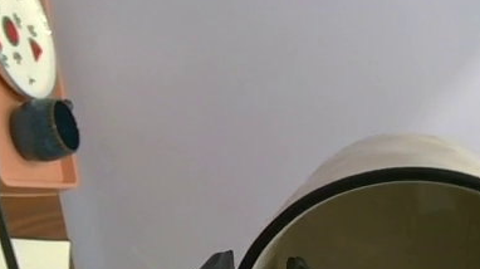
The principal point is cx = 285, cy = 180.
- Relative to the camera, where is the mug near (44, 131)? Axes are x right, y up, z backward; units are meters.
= -0.316, 0.064, -0.638
